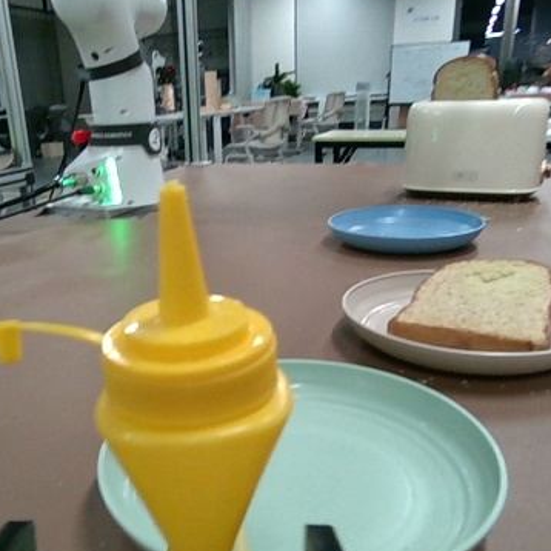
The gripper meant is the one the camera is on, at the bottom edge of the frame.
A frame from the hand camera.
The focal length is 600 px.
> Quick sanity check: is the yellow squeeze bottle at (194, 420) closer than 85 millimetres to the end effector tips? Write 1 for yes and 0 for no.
1
